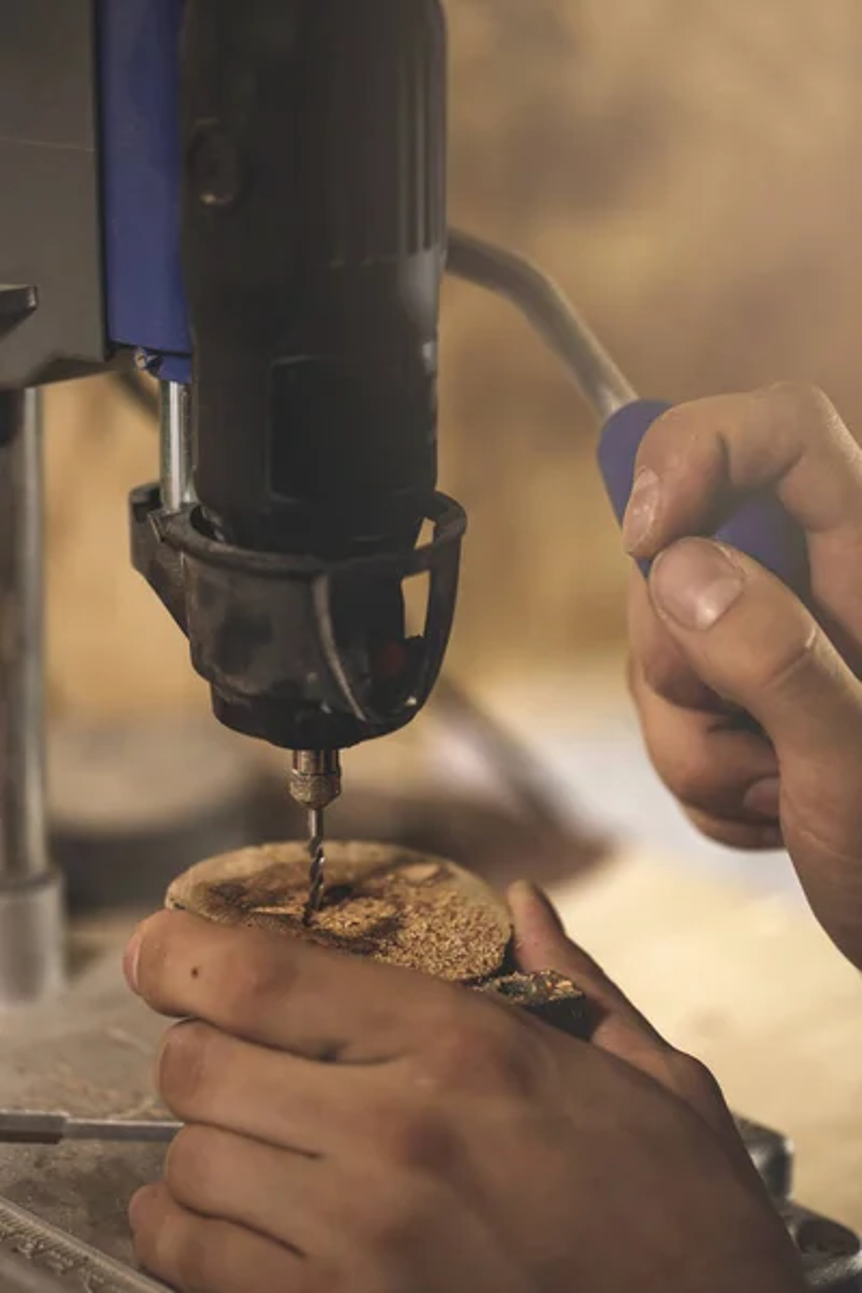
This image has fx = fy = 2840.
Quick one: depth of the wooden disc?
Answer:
About 0.644 meters.
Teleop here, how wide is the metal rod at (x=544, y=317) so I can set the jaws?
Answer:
Best guess: 0.011 meters.
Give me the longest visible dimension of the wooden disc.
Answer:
Maybe 0.076 meters.
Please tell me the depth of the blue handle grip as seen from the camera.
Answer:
Close to 0.676 meters.
